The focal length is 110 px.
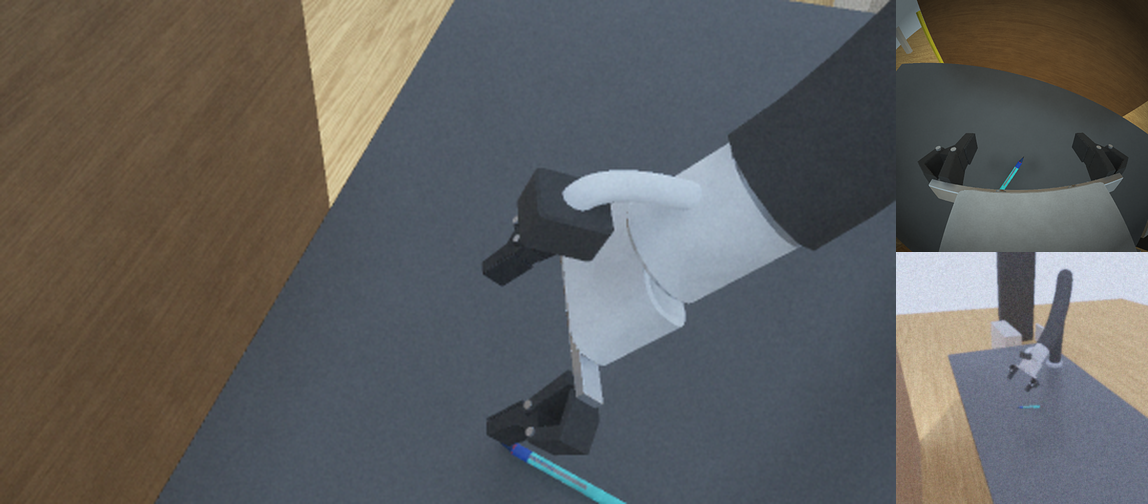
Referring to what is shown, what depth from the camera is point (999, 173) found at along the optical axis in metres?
0.202

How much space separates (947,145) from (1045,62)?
0.532 metres

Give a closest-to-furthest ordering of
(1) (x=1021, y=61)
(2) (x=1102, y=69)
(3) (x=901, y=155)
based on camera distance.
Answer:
1. (3) (x=901, y=155)
2. (2) (x=1102, y=69)
3. (1) (x=1021, y=61)

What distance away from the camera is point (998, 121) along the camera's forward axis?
0.236m

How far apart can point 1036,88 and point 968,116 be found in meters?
0.175

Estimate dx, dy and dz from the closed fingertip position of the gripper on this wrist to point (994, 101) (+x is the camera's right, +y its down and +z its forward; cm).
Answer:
(-6.7, -7.0, 14.3)

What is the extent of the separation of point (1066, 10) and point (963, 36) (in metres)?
0.501

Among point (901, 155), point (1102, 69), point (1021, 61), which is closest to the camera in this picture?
point (901, 155)

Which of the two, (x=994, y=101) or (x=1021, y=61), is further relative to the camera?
(x=1021, y=61)

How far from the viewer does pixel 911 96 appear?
0.776 ft

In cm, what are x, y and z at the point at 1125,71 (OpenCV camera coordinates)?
(49.2, -25.4, 34.0)

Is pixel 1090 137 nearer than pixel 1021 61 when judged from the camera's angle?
Yes

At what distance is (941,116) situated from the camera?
0.743 ft

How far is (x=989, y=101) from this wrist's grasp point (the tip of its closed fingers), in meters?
0.178

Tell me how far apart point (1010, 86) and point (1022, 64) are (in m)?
0.360

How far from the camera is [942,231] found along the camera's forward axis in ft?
0.441

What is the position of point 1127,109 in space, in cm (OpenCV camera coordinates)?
(71.0, -11.0, 53.7)

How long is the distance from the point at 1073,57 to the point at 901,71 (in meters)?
0.804

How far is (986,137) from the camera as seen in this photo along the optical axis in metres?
0.222

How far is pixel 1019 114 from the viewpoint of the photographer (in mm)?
246

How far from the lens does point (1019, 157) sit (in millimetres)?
216

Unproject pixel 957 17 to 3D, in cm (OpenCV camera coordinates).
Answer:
(-30.0, -51.3, 30.5)

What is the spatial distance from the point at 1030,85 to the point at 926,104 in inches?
11.27

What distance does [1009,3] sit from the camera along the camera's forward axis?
250 mm

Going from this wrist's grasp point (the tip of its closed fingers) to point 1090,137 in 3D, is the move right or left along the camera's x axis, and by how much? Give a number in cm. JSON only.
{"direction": "right", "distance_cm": 16.3}

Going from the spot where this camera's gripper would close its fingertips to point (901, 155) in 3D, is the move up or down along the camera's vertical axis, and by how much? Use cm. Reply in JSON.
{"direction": "down", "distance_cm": 6.6}
